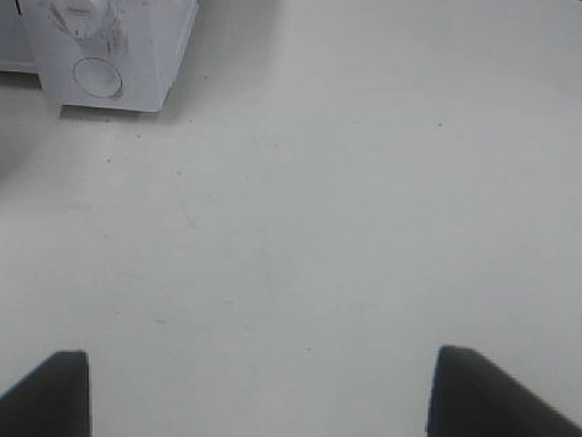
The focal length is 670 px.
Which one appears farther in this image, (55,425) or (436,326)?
(436,326)

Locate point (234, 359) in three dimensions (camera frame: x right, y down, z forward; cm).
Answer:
(-3.4, 8.5, 40.1)

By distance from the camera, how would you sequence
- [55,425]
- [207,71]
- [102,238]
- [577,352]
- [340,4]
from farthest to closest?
[340,4], [207,71], [102,238], [577,352], [55,425]

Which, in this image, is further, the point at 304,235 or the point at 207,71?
the point at 207,71

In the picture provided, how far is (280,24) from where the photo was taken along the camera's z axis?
0.647 m

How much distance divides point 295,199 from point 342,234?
46 millimetres

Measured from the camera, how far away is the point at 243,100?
56.7 cm

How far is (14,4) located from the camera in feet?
1.514

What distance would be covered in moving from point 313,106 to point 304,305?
7.99 inches

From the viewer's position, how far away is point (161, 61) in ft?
1.652

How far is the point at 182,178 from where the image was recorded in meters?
0.501

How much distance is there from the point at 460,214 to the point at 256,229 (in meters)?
0.148

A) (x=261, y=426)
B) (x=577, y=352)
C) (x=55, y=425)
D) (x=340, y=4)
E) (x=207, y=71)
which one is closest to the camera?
(x=55, y=425)

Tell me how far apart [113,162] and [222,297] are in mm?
153

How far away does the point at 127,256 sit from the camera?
0.449m

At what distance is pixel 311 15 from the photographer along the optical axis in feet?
2.165

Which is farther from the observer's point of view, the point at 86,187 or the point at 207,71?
the point at 207,71

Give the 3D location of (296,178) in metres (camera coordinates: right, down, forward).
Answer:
(0.004, -0.031, 0.507)

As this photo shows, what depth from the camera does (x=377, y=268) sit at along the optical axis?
45.3cm

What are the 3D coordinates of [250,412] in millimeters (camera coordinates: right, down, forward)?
(-23, 110, 379)

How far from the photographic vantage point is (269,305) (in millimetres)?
428

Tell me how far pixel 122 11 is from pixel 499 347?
1.084ft

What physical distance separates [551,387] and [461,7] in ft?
1.368
